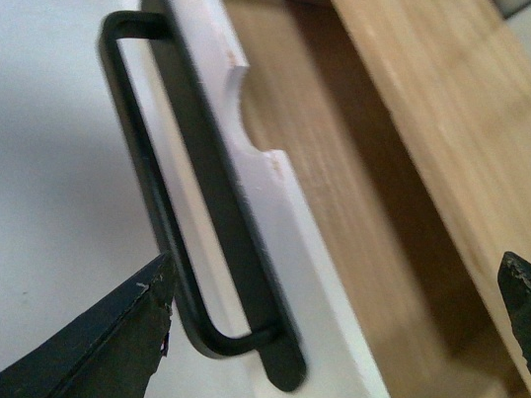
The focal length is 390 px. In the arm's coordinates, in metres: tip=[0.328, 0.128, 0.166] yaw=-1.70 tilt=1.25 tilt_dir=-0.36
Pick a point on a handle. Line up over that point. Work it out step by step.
Handle: pixel (272, 338)
Where the gripper would land: (217, 324)
Gap right in the picture: about 0.023 m
Gap up in the picture: about -0.001 m
Picture right, in the arm's axes = (cos(yaw), sin(yaw)) = (cos(-1.70), sin(-1.70)) = (-0.129, -0.992)
Picture up, in the arm's axes = (-sin(yaw), cos(yaw)) = (0.992, -0.129)
Move = gap right * picture right + gap up * picture up = 0.023 * (-0.129, -0.992) + (-0.001) * (0.992, -0.129) = (-0.004, -0.023) m
New position = tip + move = (0.328, 0.128) + (-0.004, -0.023) = (0.324, 0.105) m
Length of the move = sqrt((-0.004)^2 + (-0.023)^2) = 0.023 m
Lined up already (within 0.02 m)? 0.023 >= 0.02, so no
